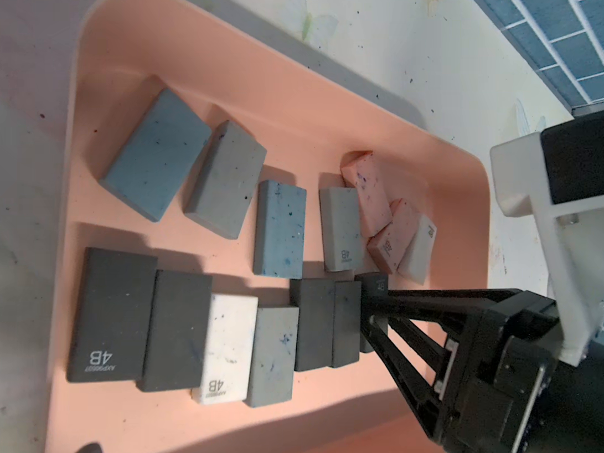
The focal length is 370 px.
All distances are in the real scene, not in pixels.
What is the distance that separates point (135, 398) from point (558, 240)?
6.65 inches

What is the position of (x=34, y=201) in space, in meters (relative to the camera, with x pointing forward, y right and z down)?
(0.126, -0.093, -0.008)

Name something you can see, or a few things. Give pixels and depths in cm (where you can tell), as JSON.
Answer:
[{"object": "box", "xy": [172, 2]}, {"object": "eraser", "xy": [373, 282], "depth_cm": 22.7}]

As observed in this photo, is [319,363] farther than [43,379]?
Yes

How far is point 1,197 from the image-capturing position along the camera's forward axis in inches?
4.72

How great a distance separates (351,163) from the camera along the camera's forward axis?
0.227 m

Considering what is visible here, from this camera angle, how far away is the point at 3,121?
0.121 meters

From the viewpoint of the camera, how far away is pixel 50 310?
127 millimetres

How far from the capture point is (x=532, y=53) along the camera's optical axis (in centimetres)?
50.8

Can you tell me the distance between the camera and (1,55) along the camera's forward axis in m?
0.121

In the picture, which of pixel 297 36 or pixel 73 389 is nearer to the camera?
pixel 73 389

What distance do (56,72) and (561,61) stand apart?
611mm

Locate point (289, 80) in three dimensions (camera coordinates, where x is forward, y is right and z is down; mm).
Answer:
(162, -6, -59)

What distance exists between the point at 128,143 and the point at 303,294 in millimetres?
105

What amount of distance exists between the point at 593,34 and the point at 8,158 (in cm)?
59.6

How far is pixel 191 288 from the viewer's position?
0.496 ft

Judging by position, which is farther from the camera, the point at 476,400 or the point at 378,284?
the point at 378,284

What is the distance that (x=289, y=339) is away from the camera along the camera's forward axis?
7.27 inches
